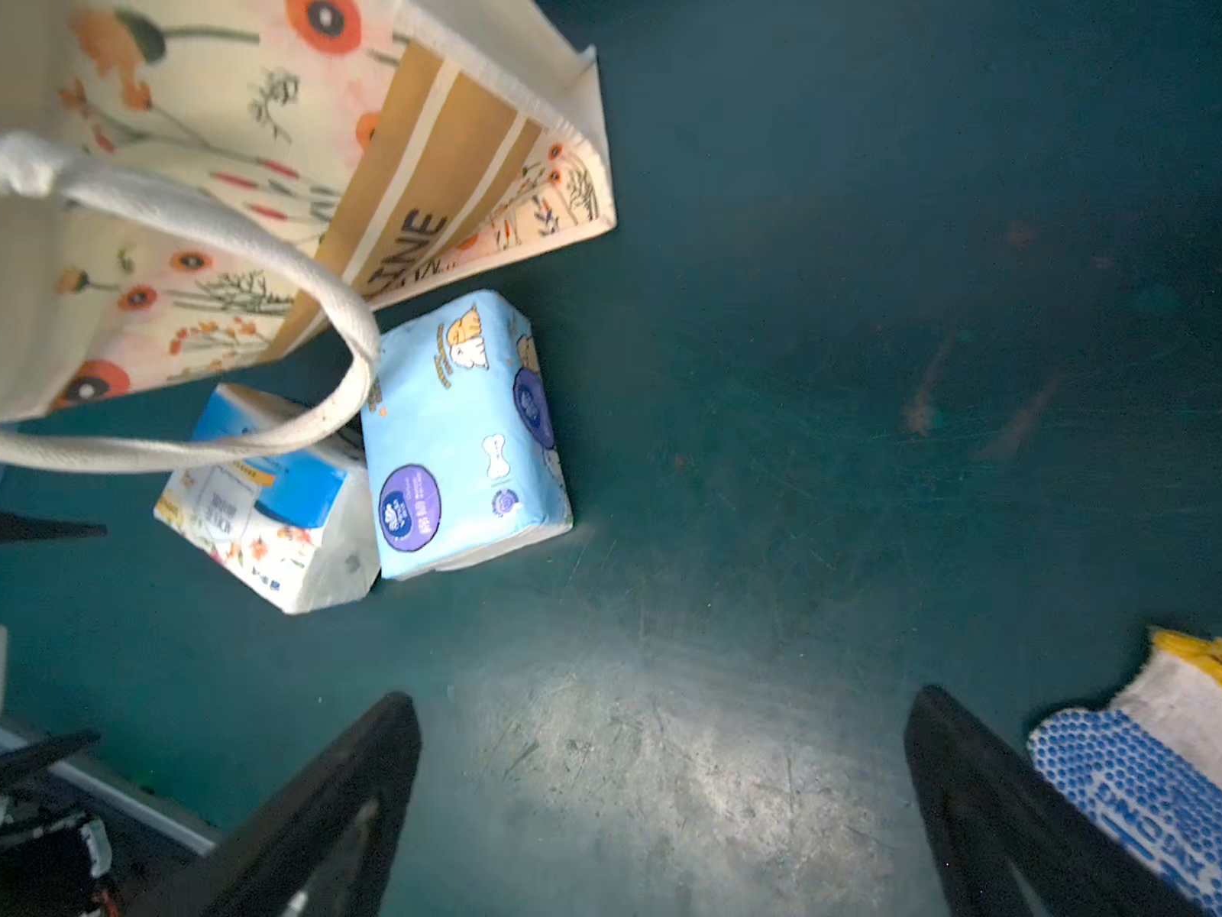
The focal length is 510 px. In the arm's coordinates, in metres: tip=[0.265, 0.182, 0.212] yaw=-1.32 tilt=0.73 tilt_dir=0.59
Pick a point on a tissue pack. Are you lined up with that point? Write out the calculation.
Tissue pack: pixel (276, 513)
Going straight down, the gripper lands at: (752, 620)
Offset right in the picture ≈ -0.264 m
Offset up in the picture ≈ 0.052 m
Picture right, in the arm's axes = (cos(yaw), sin(yaw)) = (cos(-1.32), sin(-1.32)) = (0.248, -0.969)
Picture up, in the arm's axes = (-sin(yaw), cos(yaw)) = (0.969, 0.248)
Move = offset right × picture right + offset up × picture up = -0.264 × (0.248, -0.969) + 0.052 × (0.969, 0.248) = (-0.015, 0.269) m
New position = tip + move = (0.265, 0.182) + (-0.015, 0.269) = (0.250, 0.451) m
Distance to move = √((-0.015)² + 0.269²) = 0.269 m
Lined up (within 0.02 m)? 0.269 ≥ 0.02, so no
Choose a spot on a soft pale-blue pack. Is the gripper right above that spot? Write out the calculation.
Soft pale-blue pack: pixel (454, 418)
Going straight down, the gripper lands at: (752, 620)
Offset right in the picture ≈ -0.160 m
Offset up in the picture ≈ 0.103 m
Picture right, in the arm's axes = (cos(yaw), sin(yaw)) = (cos(-1.32), sin(-1.32)) = (0.248, -0.969)
Picture up, in the arm's axes = (-sin(yaw), cos(yaw)) = (0.969, 0.248)
Move = offset right × picture right + offset up × picture up = -0.160 × (0.248, -0.969) + 0.103 × (0.969, 0.248) = (0.060, 0.181) m
New position = tip + move = (0.265, 0.182) + (0.060, 0.181) = (0.325, 0.363) m
Distance to move = √(0.060² + 0.181²) = 0.191 m
Lined up (within 0.02 m)? 0.191 ≥ 0.02, so no
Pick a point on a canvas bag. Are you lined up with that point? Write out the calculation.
Canvas bag: pixel (392, 135)
Going straight down, the gripper lands at: (752, 620)
Offset right in the picture ≈ -0.142 m
Offset up in the picture ≈ 0.206 m
Picture right, in the arm's axes = (cos(yaw), sin(yaw)) = (cos(-1.32), sin(-1.32)) = (0.248, -0.969)
Picture up, in the arm's axes = (-sin(yaw), cos(yaw)) = (0.969, 0.248)
Move = offset right × picture right + offset up × picture up = -0.142 × (0.248, -0.969) + 0.206 × (0.969, 0.248) = (0.164, 0.189) m
New position = tip + move = (0.265, 0.182) + (0.164, 0.189) = (0.429, 0.371) m
Distance to move = √(0.164² + 0.189²) = 0.250 m
Lined up (within 0.02 m)? 0.250 ≥ 0.02, so no
